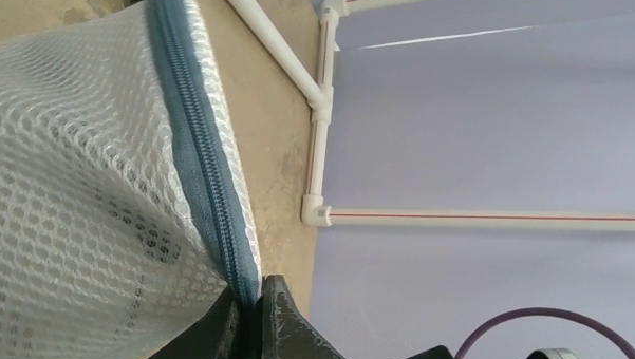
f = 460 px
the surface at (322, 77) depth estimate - 791mm
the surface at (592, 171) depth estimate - 744mm
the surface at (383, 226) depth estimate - 821mm
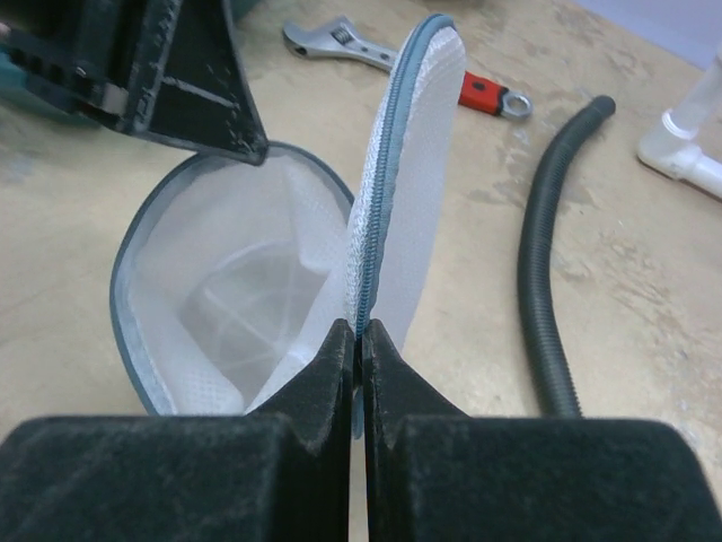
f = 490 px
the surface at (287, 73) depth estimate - 466mm
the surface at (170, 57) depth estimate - 187mm
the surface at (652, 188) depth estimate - 453mm
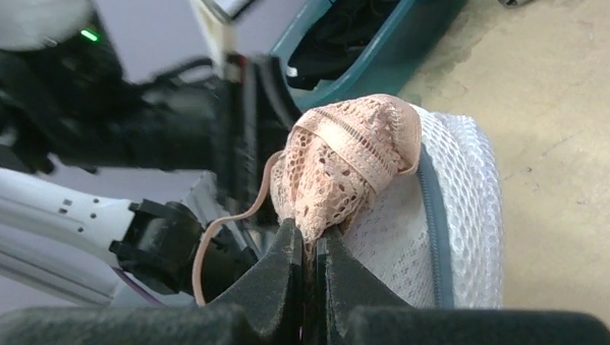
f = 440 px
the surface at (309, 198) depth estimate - 129mm
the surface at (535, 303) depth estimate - 294mm
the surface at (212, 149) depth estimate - 266mm
